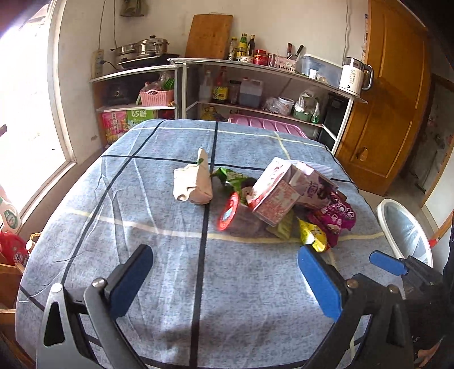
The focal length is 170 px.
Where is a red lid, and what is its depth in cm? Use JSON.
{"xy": [229, 212], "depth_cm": 19.9}
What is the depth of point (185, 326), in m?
0.118
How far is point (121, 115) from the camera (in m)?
1.004
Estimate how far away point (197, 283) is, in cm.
15.6
